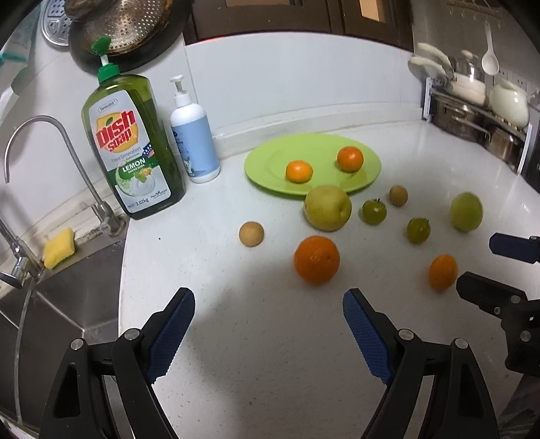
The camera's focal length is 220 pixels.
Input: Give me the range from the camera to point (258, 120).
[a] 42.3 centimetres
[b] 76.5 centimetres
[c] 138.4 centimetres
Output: [a] 42.3 centimetres
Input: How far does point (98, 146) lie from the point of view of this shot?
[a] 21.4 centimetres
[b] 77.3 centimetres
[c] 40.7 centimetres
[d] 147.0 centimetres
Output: [a] 21.4 centimetres
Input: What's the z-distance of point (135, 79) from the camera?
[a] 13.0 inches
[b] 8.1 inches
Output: [b] 8.1 inches
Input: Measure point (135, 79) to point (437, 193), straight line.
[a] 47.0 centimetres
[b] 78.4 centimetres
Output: [a] 47.0 centimetres
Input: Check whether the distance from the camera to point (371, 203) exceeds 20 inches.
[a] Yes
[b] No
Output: [b] No
